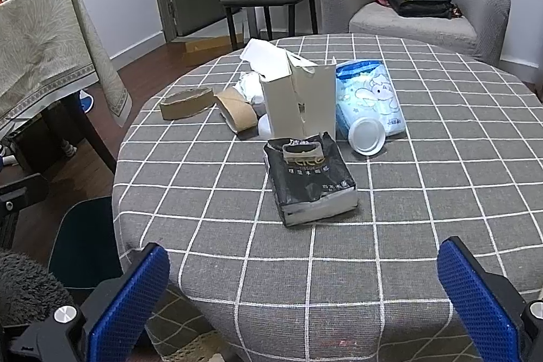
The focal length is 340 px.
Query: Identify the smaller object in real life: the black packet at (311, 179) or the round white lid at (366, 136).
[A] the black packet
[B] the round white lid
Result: [B]
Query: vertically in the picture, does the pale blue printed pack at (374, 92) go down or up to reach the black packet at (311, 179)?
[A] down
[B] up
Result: [A]
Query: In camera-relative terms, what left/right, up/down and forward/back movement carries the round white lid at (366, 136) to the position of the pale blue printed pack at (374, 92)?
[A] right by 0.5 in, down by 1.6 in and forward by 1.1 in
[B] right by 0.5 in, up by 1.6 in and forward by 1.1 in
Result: [B]
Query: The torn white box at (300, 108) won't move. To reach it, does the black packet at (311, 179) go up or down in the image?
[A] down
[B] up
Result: [B]
